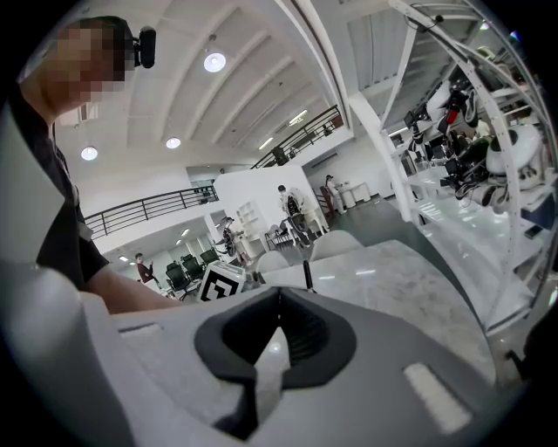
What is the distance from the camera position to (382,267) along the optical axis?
15.80 inches

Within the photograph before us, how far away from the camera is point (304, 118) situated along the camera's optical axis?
21.774 feet

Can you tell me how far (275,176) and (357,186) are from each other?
3.703 metres

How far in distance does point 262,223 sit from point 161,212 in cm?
407.6

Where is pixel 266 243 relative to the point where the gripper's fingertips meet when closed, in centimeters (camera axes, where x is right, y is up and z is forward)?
(-45.7, -66.2, 449.1)

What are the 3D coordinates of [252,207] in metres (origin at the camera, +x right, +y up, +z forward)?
(-0.997, 0.571, 4.774)

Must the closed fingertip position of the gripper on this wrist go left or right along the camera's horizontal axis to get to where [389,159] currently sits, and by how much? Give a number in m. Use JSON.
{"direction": "right", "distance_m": 1.843}

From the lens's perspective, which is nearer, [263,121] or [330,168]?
[330,168]

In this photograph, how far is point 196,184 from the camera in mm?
5852

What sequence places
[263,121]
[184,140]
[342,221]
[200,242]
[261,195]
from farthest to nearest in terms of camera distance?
[200,242] > [263,121] > [184,140] > [261,195] > [342,221]

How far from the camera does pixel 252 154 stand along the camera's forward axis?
27.616 ft

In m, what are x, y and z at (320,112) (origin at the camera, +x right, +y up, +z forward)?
(2.374, 6.429, 6.171)

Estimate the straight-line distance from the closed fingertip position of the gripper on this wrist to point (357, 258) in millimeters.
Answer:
584

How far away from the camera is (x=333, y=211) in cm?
517.8

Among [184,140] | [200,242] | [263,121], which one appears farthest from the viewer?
[200,242]

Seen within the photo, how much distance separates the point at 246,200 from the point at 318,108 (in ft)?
22.577

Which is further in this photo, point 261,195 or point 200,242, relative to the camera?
point 200,242

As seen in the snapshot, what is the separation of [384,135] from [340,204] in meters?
3.636

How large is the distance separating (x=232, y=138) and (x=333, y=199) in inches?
256.38

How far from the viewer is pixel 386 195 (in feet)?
15.481

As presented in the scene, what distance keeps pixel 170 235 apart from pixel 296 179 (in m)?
5.885

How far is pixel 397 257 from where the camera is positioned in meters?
0.393

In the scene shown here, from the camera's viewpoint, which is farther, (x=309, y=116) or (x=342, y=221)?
(x=309, y=116)

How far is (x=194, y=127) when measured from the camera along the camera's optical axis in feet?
15.690

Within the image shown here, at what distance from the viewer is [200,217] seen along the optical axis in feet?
17.064

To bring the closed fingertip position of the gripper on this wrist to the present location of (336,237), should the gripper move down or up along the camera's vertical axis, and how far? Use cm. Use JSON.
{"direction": "down", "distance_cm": 5.3}

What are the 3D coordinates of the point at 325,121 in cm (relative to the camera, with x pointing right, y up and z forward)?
(184.8, 405.1, 438.0)
